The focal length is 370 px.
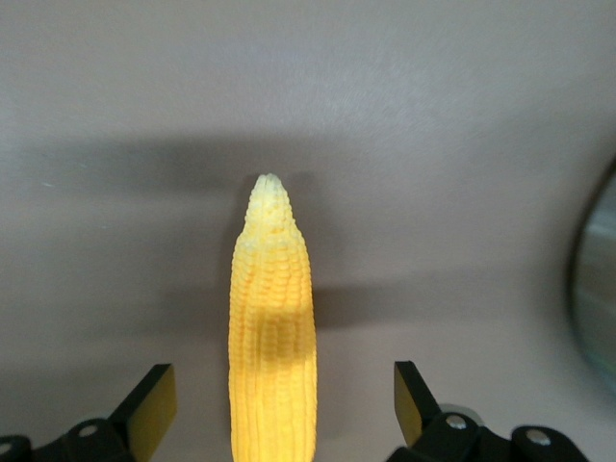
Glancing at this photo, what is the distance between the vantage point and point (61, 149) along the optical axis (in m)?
0.200

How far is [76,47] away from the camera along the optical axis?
0.187 m

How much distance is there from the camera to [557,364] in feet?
0.804

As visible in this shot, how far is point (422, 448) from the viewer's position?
0.090 m

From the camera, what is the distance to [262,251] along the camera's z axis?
176 mm

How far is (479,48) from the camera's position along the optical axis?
0.637 ft

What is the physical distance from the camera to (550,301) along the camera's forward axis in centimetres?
23.3

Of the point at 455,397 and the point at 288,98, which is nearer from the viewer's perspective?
the point at 288,98

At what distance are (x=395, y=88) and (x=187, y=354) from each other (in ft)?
0.657

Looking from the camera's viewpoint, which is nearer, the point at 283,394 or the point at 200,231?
the point at 283,394

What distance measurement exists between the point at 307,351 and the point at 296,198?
83 millimetres

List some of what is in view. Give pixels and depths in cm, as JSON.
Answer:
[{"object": "corn", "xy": [272, 337], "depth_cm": 17.9}]

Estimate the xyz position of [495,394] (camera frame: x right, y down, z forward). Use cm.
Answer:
(12.5, 10.9, 25.0)

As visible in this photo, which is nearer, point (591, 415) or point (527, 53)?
point (527, 53)

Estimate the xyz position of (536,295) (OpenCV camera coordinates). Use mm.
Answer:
(142, 40, 232)

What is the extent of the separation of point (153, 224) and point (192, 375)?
10.1 centimetres

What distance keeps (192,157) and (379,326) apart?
0.151 meters

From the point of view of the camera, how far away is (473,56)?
0.195 meters
